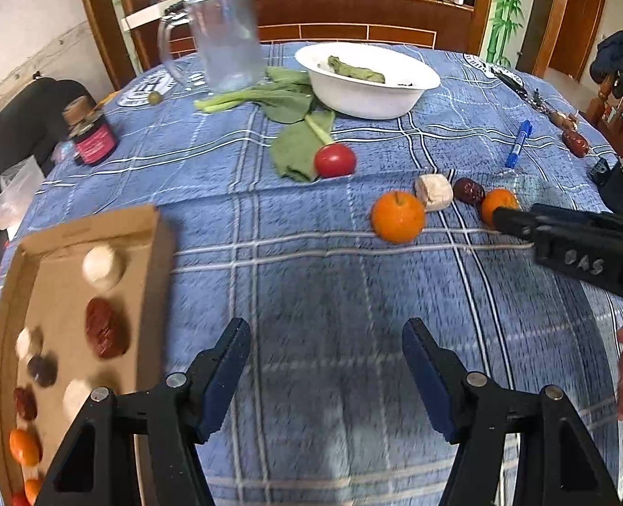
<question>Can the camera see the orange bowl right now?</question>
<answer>No</answer>
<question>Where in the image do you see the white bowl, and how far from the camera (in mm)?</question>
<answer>(365, 84), 205 mm</answer>
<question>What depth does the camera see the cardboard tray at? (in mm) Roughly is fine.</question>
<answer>160 mm</answer>
